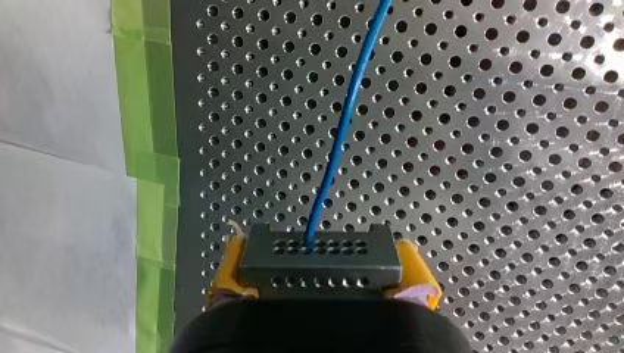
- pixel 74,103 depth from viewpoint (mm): 387
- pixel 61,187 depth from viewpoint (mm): 427
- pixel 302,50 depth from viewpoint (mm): 330
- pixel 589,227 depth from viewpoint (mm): 330
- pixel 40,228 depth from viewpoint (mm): 456
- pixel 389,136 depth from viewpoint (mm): 342
